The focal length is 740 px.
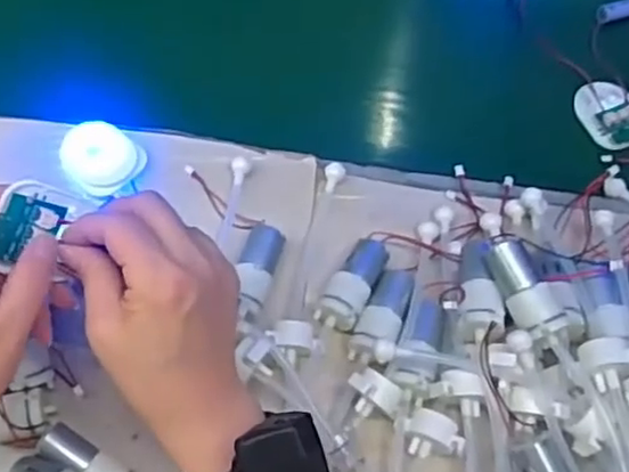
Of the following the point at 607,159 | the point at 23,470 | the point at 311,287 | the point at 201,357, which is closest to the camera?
the point at 201,357

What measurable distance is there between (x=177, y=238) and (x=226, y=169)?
0.180 m

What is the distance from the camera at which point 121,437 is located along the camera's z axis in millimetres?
422

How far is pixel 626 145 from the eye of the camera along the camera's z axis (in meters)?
0.565

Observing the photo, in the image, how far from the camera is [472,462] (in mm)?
427

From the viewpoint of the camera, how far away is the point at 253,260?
470 mm

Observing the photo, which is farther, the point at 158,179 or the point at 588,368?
the point at 158,179

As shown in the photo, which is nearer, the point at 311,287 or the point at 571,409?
the point at 571,409

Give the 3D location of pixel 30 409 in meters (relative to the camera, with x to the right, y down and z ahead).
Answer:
(-0.160, 0.098, 0.399)

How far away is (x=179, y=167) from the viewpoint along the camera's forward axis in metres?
0.505

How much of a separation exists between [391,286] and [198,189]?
14.5cm

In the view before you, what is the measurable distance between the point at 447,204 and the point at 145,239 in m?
0.253

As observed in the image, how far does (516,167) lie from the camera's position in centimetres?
63.2

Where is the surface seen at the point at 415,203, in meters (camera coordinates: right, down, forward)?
(0.069, -0.022, 0.522)

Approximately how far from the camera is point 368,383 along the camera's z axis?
1.393 feet

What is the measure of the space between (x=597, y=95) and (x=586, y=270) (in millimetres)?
190

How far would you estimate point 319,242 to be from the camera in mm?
497

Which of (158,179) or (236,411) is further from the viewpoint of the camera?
(158,179)

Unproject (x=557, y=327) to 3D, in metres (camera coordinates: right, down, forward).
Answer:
(0.135, 0.052, 0.427)

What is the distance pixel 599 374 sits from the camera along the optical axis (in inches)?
16.87

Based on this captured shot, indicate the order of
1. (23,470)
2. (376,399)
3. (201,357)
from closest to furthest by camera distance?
(201,357), (23,470), (376,399)

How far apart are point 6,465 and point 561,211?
1.260 feet

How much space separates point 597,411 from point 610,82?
0.957 ft
